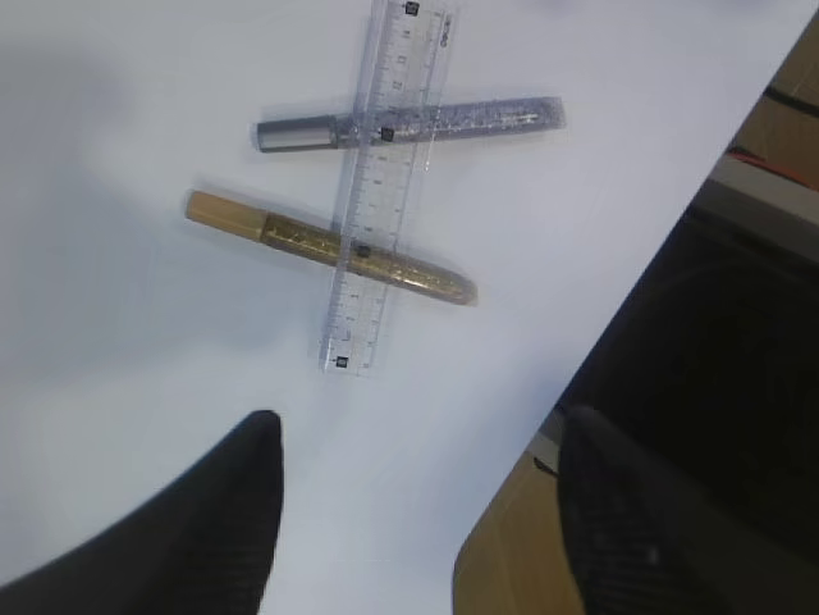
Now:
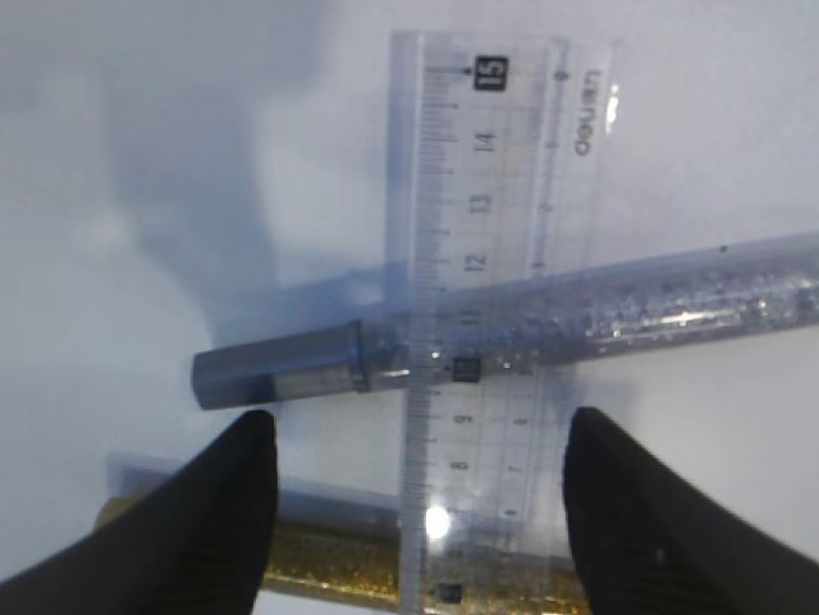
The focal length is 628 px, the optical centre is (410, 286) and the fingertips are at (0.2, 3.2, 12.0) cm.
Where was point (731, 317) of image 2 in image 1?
[490, 124]
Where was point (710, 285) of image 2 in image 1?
[484, 108]
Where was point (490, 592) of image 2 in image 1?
[382, 254]
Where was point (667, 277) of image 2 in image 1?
[469, 104]
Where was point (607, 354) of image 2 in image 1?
[441, 134]
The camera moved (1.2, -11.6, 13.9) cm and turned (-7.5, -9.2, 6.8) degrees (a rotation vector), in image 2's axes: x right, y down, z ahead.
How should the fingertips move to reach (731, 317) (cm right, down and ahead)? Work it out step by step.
Same point in image 1: (490, 124)
Lens distortion: small
Corrected for the turn = (490, 124) rotated by (7.5, 9.2, -6.8) degrees = (575, 10)
Shift in y = 10 − 317 = -307 px
Pixels from centre = 10 − 286 = -276 px
Depth = (focal length × move down − pixels from centre × move ahead) ÷ shift = (628 × (-11.6) − (-276) × 13.9) ÷ (-307) = (-7284.8 − (-3836.4)) ÷ (-307) = -3448.4 ÷ (-307) = 11.2 cm
Right of the camera = (x − centre x) × depth ÷ focal length = (731 − 410) × 11.2 ÷ 628 = 5.7 cm
Down from the camera = (y − centre y) × depth ÷ focal length = (317 − 286) × 11.2 ÷ 628 = 0.6 cm
From the fingertips = (right, down, depth) − fingertips = (5.7, 0.6, 11.2) − (0.2, 3.2, 12.0) = (5.5, -2.6, -0.8) cm
Between the fingers? no
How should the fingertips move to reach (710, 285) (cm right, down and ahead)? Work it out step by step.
Same point in image 1: (484, 108)
Lens distortion: small
Corrected for the turn = (484, 108) rotated by (7.5, 9.2, -6.8) degrees = (567, -7)
Shift in y = -7 − 285 = -292 px
Pixels from centre = -7 − 286 = -293 px
Depth = (focal length × move down − pixels from centre × move ahead) ÷ shift = (628 × (-11.6) − (-293) × 13.9) ÷ (-292) = (-7284.8 − (-4072.7)) ÷ (-292) = -3212.1 ÷ (-292) = 11.0 cm
Right of the camera = (x − centre x) × depth ÷ focal length = (710 − 410) × 11.0 ÷ 628 = 5.3 cm
Down from the camera = (y − centre y) × depth ÷ focal length = (285 − 286) × 11.0 ÷ 628 = 0.0 cm
From the fingertips = (right, down, depth) − fingertips = (5.3, 0.0, 11.0) − (0.2, 3.2, 12.0) = (5.1, -3.2, -1.0) cm
Between the fingers? no
